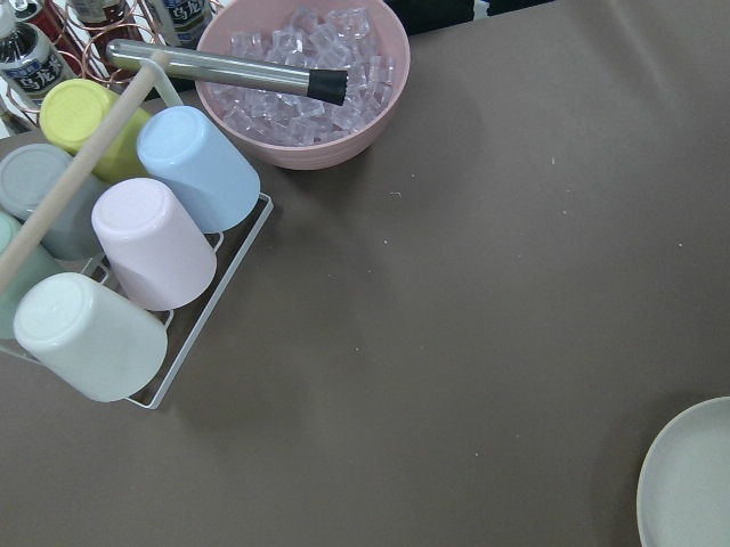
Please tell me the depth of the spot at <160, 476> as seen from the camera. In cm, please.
45.3 cm
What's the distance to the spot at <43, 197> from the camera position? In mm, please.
372 mm
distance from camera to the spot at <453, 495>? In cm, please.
44.4 cm
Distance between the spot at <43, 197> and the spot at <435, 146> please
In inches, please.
14.2 in
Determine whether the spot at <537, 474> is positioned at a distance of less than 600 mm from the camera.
Yes
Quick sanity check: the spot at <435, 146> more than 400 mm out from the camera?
Yes
